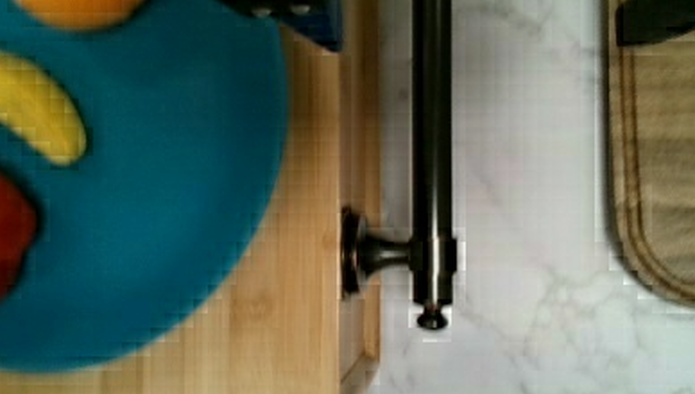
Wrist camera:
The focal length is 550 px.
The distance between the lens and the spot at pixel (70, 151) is 26.4 cm.
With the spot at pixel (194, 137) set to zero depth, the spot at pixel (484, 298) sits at 9.9 cm.
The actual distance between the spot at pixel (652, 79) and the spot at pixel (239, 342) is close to 28.4 cm.
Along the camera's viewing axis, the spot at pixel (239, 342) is 26.2 cm out.
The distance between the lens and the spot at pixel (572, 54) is 35.6 cm.
